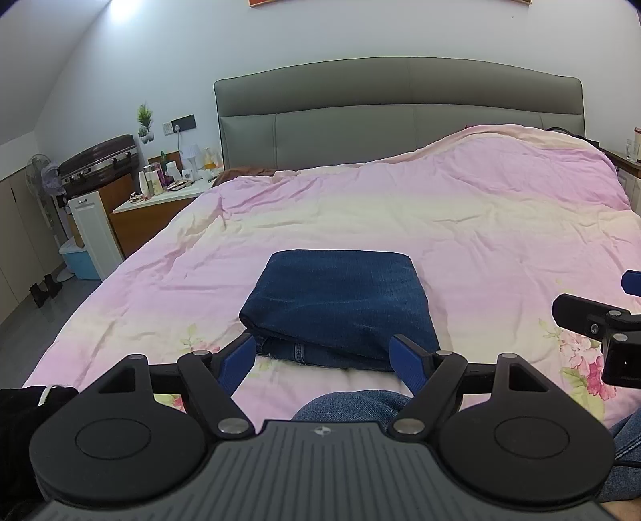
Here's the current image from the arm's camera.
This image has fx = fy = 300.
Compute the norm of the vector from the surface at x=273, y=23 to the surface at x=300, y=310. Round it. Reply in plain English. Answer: Close to 58 in.
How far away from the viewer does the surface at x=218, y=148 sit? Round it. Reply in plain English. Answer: It's 59 in away.
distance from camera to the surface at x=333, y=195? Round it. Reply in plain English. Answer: Around 33 in.
